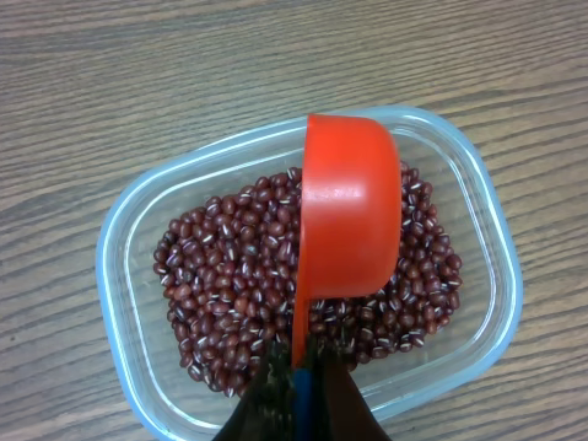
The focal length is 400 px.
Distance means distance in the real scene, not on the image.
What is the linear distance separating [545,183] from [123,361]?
0.241m

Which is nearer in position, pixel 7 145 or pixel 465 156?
pixel 465 156

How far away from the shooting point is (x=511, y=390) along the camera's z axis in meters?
0.216

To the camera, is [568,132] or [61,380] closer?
[61,380]

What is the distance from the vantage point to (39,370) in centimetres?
21.5

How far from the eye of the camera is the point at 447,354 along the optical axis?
0.159 meters

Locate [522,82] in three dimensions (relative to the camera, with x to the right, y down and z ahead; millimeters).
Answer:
(142, -86, 240)

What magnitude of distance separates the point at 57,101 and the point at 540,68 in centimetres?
29.3

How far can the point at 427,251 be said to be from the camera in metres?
0.181

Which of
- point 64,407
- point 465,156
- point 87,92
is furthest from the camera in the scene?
point 87,92

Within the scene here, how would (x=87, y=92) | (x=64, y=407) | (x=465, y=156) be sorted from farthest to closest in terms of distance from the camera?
(x=87, y=92) > (x=64, y=407) > (x=465, y=156)

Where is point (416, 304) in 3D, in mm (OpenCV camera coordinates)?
(56, 38, 179)

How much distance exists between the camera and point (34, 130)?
23.2 cm

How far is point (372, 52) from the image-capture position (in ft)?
0.790

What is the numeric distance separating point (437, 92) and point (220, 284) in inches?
6.76

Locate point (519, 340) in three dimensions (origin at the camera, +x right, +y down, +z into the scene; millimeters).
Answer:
(129, 69, 220)

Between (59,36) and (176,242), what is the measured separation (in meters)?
0.158

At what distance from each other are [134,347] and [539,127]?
0.250 metres

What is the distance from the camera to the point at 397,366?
17.5 centimetres

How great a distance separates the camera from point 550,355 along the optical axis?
219 millimetres

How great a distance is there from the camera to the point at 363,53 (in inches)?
9.48

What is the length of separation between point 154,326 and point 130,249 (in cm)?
3.2
